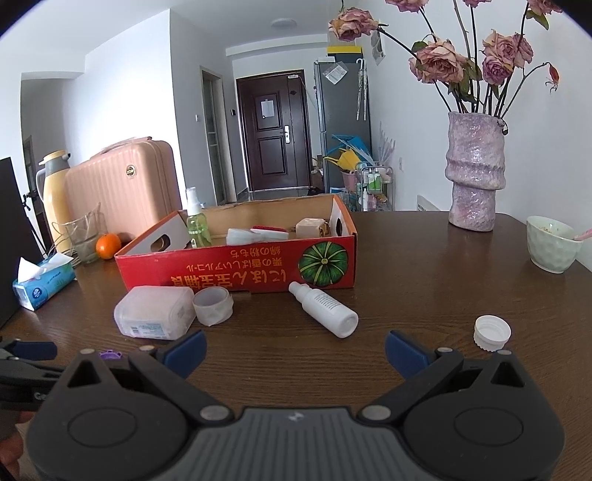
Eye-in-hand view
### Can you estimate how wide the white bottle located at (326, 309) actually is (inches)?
I'd estimate 1 inch.

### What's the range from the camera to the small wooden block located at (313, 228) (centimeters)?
Approximately 47 centimeters.

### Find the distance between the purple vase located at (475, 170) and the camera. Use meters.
Close to 0.42 meters.

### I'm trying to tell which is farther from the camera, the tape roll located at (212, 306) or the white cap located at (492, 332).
The farther one is the tape roll.

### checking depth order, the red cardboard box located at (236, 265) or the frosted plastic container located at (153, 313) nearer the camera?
The frosted plastic container is the nearer one.

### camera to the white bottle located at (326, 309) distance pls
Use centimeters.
It's 26 centimeters away.

